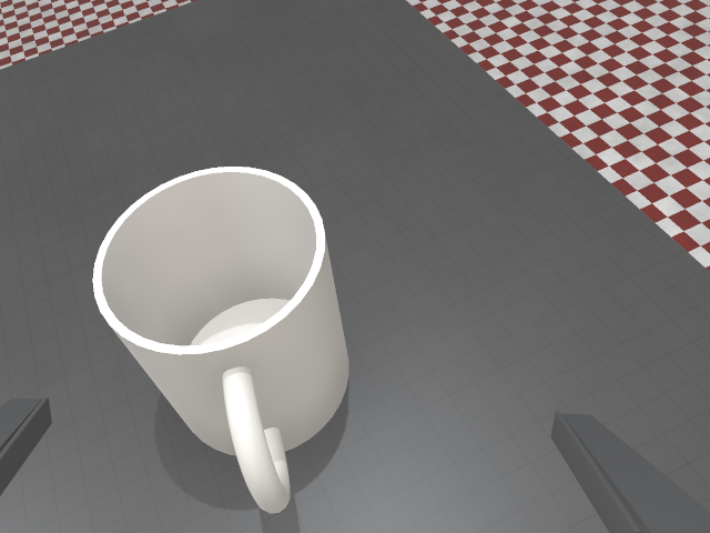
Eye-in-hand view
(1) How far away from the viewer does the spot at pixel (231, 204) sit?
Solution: 24.1 centimetres.
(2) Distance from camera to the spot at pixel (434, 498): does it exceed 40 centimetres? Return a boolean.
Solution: False
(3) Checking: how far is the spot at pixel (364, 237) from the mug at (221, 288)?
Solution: 8.3 centimetres.
